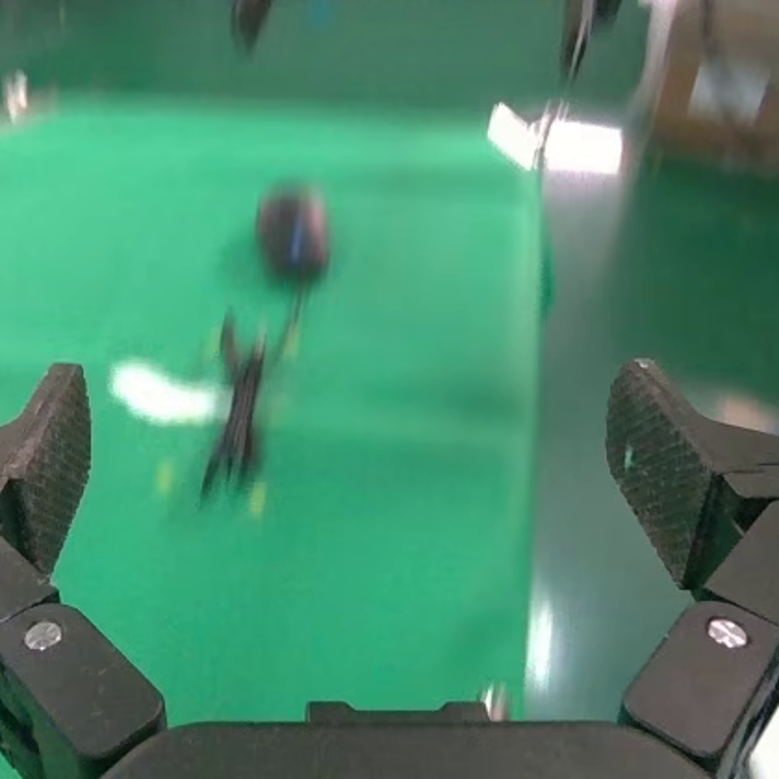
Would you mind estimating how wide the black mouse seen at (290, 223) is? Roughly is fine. roughly 6 cm
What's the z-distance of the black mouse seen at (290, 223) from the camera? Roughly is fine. roughly 66 cm
